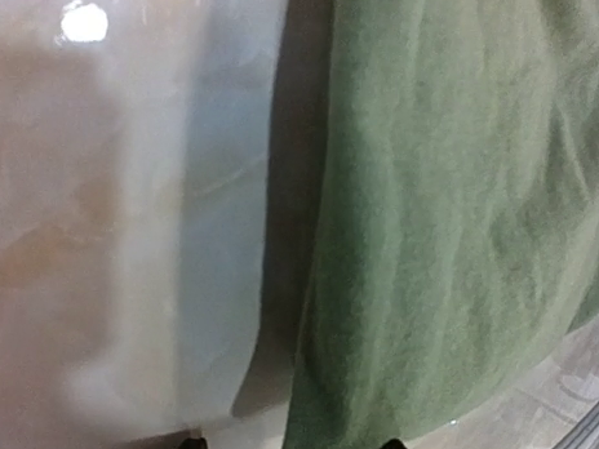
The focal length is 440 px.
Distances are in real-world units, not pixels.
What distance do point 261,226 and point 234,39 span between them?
0.04 m

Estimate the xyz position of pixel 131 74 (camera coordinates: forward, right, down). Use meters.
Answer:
(0.066, -0.028, -0.025)

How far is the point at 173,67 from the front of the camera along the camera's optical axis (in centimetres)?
7.0

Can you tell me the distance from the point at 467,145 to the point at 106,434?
0.318ft

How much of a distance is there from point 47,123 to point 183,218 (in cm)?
3.0

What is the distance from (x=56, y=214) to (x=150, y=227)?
17mm

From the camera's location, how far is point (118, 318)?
2.99 inches

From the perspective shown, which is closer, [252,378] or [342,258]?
[342,258]

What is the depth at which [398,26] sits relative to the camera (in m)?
0.07

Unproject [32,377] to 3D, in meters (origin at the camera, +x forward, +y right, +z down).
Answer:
(0.069, -0.050, 0.029)

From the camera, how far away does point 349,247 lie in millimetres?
72

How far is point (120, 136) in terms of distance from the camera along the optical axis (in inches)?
2.69

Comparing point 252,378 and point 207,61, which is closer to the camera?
point 207,61

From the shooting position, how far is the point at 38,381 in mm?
70

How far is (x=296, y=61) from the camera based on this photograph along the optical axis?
8.1 centimetres

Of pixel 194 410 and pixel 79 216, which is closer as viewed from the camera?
pixel 79 216

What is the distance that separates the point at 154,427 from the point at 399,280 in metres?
0.06

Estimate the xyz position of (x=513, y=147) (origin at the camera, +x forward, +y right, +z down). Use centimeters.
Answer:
(9.5, 5.0, -1.8)

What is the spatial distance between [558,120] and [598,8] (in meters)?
0.04

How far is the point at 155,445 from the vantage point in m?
0.09

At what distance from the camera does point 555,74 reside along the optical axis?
10.2cm
